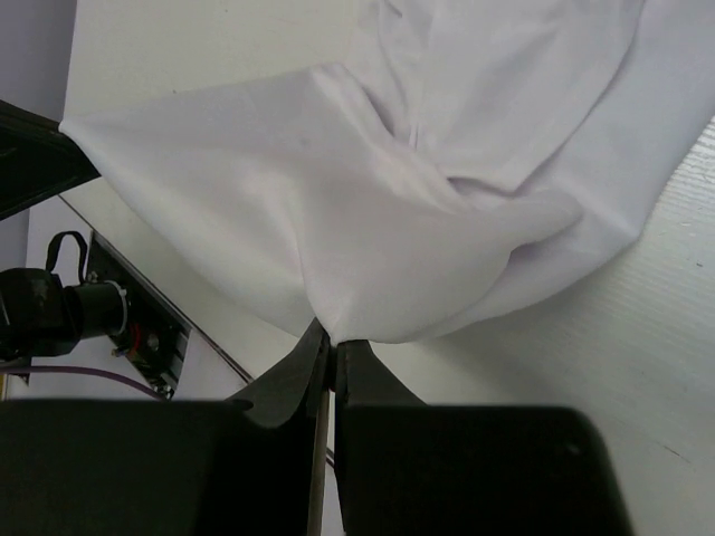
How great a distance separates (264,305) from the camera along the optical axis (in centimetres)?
15.9

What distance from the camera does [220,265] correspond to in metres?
0.16

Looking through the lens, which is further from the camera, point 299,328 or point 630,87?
point 630,87

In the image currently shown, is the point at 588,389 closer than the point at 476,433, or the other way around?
the point at 476,433

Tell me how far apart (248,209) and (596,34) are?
0.673ft

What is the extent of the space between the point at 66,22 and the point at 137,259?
1.188 ft

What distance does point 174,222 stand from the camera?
0.552ft

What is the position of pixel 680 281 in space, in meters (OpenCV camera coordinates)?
(0.161, 0.004, 0.216)

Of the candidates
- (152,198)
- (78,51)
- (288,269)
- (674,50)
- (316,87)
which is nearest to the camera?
(288,269)

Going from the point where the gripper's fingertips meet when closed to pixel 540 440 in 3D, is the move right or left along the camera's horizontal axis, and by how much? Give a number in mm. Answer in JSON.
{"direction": "right", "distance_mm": 20}

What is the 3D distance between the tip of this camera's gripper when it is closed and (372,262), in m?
0.03

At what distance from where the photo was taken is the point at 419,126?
27.5 cm

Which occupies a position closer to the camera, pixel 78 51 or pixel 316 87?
pixel 316 87

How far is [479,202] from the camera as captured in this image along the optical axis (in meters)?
0.25

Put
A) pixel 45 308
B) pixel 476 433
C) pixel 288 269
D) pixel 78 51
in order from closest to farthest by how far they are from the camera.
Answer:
pixel 476 433
pixel 288 269
pixel 45 308
pixel 78 51

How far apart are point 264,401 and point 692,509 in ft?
0.84

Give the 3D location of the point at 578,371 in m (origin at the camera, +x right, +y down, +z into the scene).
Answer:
(0.125, 0.055, 0.247)

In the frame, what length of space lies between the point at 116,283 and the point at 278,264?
45.1 centimetres

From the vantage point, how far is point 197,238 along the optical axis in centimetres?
16.4

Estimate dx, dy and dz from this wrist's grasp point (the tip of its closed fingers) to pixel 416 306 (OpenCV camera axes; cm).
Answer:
(2.8, -0.5, 1.0)

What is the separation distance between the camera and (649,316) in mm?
225

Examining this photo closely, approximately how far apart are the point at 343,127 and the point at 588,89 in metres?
0.14

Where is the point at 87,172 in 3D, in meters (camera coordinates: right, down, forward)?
(-0.132, -0.050, 0.211)

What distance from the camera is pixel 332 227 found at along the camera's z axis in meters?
0.17

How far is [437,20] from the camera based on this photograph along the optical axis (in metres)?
0.28

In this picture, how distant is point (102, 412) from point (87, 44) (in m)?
0.68

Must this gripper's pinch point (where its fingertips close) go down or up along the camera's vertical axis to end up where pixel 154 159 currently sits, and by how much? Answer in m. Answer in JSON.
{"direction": "up", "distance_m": 0.067}
